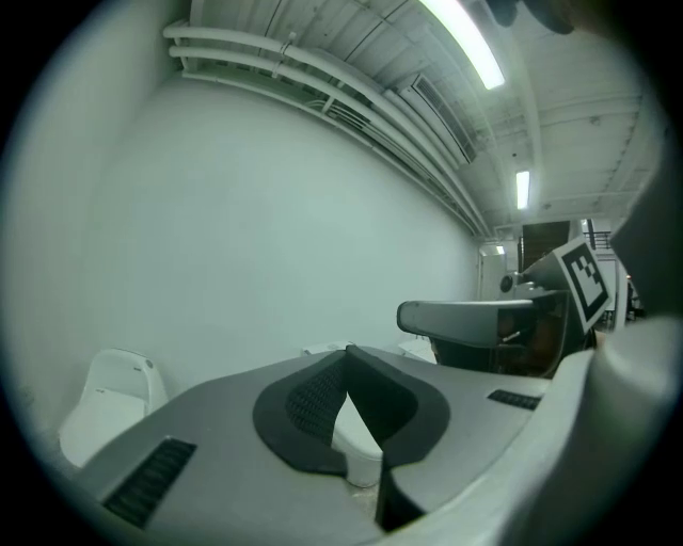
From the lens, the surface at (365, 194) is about 55.8in away.
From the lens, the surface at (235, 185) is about 32.2in away.
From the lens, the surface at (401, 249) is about 68.7in away.
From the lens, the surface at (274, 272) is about 38.7in away.
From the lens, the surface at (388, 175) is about 63.6in away.
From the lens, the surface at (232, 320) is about 32.7in away.
